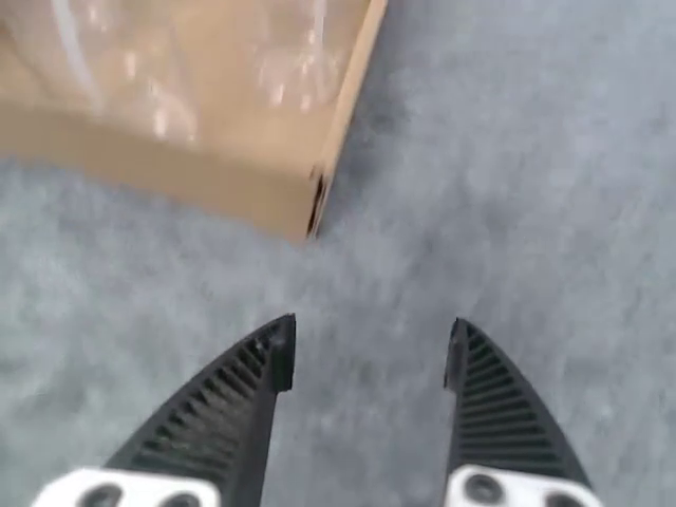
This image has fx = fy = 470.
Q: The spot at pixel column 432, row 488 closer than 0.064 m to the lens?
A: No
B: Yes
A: A
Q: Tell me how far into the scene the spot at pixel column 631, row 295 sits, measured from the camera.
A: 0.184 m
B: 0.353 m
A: A
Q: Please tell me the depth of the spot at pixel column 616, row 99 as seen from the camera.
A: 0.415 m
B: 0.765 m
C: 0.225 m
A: C
